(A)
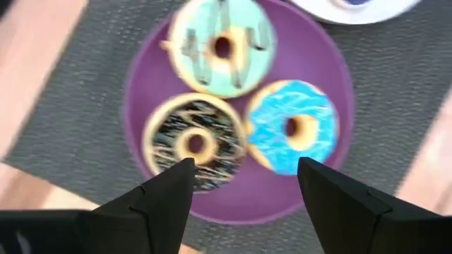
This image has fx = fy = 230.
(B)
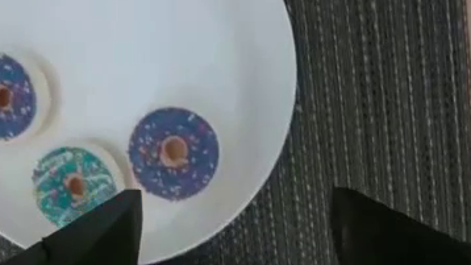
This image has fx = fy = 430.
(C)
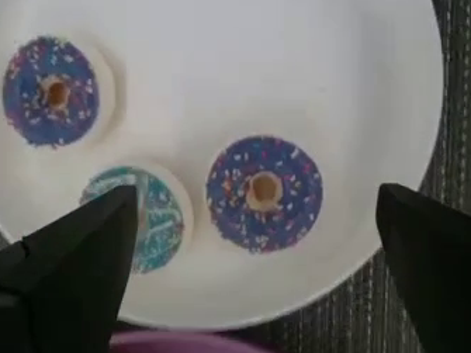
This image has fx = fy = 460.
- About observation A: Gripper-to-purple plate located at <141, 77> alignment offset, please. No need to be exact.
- 80mm to the left, 31mm up
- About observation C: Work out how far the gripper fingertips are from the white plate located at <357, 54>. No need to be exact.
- around 102mm
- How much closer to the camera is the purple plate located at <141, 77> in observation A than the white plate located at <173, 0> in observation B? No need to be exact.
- 40mm
